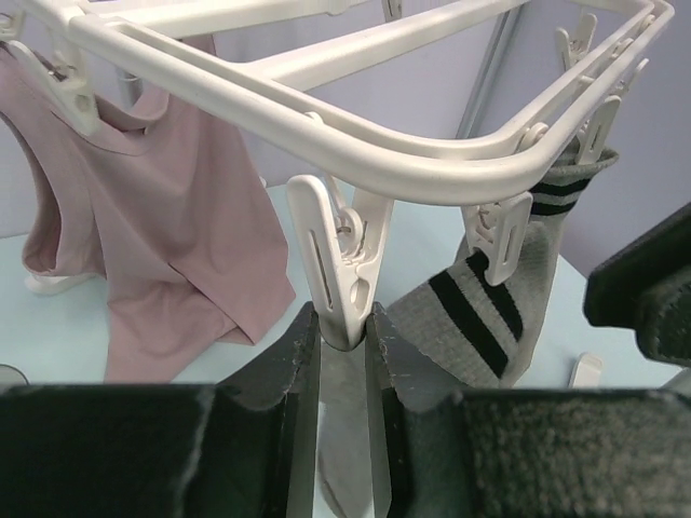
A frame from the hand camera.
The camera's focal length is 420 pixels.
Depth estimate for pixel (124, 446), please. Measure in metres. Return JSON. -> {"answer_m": 0.031}
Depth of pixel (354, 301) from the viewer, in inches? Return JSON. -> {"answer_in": 5.0}
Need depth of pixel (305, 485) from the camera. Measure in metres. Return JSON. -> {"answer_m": 0.076}
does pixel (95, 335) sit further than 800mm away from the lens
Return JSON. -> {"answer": false}
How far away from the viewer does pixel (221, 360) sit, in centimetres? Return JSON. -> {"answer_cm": 50.6}
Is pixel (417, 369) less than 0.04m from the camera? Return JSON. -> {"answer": false}
